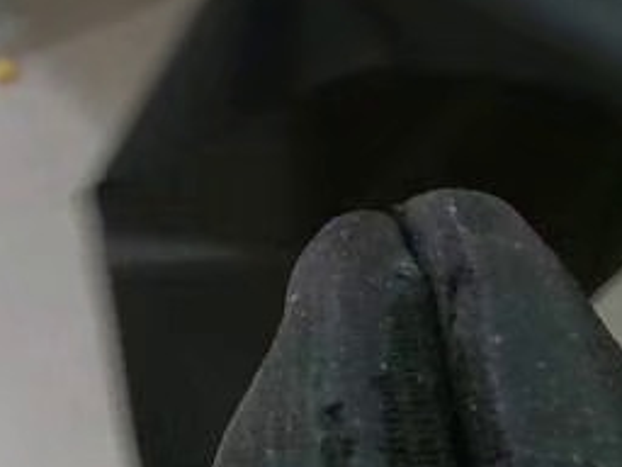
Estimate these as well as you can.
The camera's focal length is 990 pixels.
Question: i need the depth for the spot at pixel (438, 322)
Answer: Around 8 cm

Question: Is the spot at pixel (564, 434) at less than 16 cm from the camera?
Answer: Yes

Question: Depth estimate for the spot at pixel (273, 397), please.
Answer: Around 7 cm

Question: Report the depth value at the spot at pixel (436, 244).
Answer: Around 8 cm

